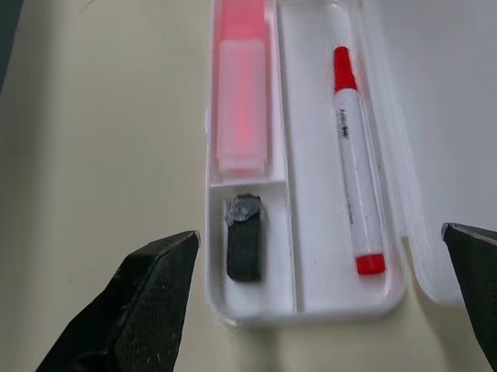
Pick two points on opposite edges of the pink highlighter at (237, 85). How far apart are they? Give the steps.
Real span ≈ 2.6 cm
Endpoints: (217, 85), (266, 85)
Span in the image = 266 - 217 = 49 px
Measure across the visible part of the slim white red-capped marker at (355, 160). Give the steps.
Real span ≈ 1.3 cm
Endpoints: (342, 162), (368, 159)
Span in the image = sqrt((368 - 342)^2 + (162 - 159)^2) = 26 px
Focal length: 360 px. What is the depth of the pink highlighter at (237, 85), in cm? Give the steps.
Depth = focal length * real span / span in the image = 360 * 2.6 / 49 = 19.1 cm
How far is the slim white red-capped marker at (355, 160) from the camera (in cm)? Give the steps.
Depth = focal length * real span / span in the image = 360 * 1.3 / 26 = 18.0 cm
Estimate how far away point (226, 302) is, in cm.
16.0
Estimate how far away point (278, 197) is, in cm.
17.7
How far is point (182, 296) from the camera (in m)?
0.090
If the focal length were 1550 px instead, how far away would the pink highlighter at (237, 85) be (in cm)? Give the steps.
Depth = focal length * real span / span in the image = 1550 * 2.6 / 49 = 82.2 cm
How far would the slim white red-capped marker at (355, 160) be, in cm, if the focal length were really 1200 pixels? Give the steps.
Depth = focal length * real span / span in the image = 1200 * 1.3 / 26 = 60.0 cm
